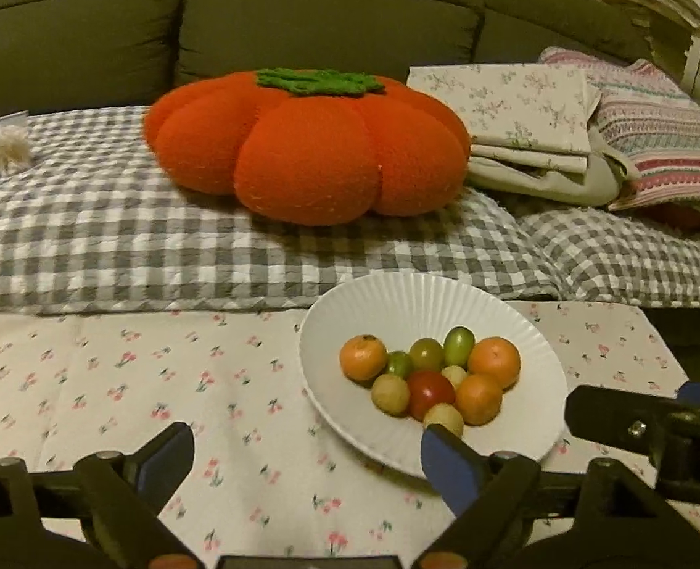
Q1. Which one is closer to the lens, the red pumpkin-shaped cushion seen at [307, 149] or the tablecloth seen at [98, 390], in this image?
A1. The tablecloth.

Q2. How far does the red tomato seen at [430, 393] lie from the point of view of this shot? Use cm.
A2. About 31.4 centimetres.

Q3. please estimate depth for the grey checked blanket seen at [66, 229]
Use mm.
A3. About 371 millimetres.

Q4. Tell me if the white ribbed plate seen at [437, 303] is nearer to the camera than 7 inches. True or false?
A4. False.

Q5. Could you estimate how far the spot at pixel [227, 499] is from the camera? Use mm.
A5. About 253 millimetres.

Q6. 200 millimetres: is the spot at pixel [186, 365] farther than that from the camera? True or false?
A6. True.

